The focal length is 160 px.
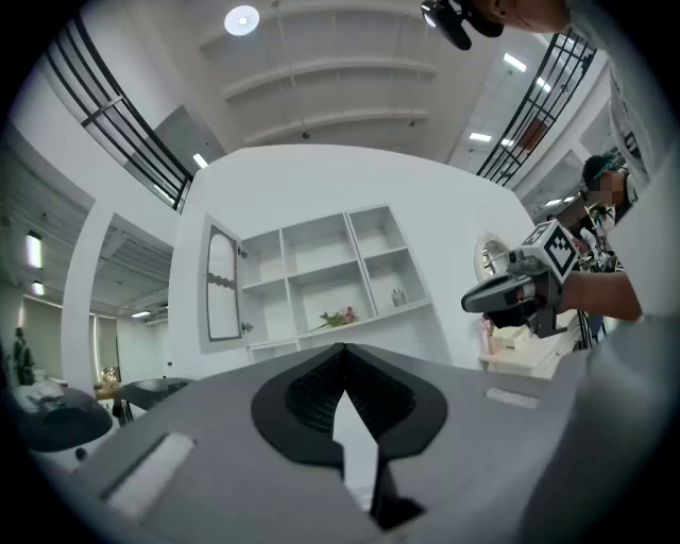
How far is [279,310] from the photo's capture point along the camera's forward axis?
3.264 feet

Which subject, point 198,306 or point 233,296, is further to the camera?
point 233,296

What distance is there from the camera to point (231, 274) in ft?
2.425

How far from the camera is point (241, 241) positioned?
0.898 m

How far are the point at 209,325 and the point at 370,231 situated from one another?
1085 millimetres

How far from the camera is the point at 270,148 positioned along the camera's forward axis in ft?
5.106

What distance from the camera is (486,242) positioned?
1057 millimetres

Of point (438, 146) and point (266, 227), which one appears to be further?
point (438, 146)

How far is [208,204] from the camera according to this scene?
1330mm

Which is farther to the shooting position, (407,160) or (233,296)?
(407,160)

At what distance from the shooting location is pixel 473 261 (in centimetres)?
105.9

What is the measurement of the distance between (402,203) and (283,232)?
956 mm

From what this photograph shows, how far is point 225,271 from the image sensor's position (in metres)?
0.704

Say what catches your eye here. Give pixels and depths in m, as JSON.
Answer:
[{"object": "white cabinet door", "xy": [223, 284], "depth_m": 0.669}]

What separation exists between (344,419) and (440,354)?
68.4 centimetres

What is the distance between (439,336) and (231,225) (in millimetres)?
1744

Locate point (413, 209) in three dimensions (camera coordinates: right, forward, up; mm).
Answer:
(587, 1199, 490)

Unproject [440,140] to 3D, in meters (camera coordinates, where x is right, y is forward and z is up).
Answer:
(2.318, 2.806, 3.041)
